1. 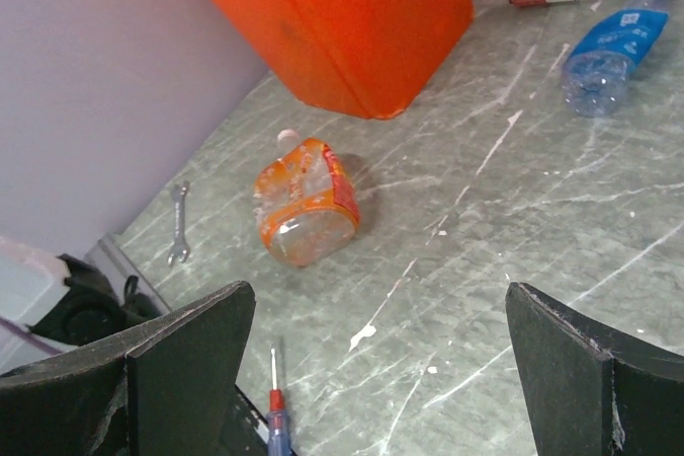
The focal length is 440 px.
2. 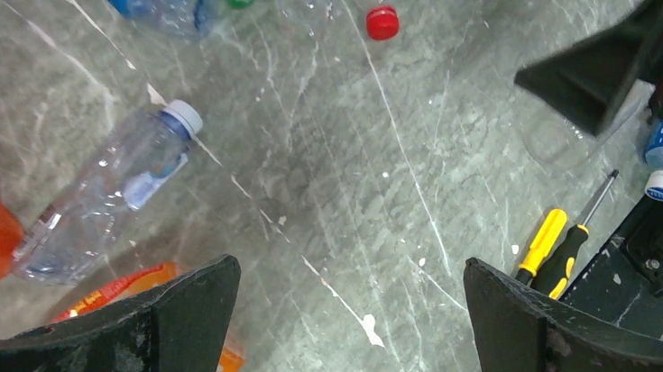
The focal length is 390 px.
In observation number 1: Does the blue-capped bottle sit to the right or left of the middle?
right
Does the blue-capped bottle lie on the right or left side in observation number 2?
left
